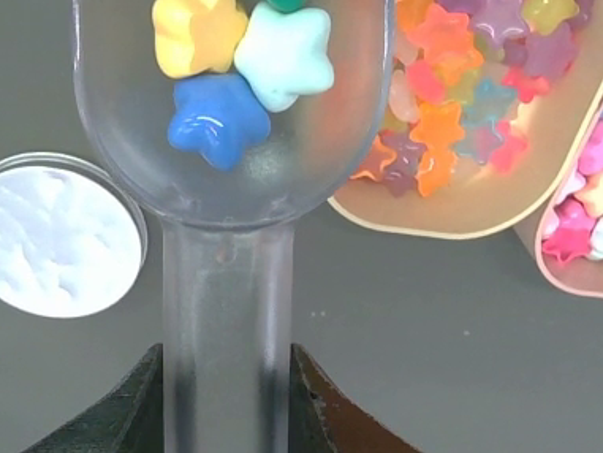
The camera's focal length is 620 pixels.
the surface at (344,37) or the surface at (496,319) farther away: surface at (496,319)
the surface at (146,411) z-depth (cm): 9.6
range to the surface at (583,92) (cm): 24.6
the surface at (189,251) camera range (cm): 11.2
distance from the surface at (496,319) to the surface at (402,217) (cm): 12.0
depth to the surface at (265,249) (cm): 11.4
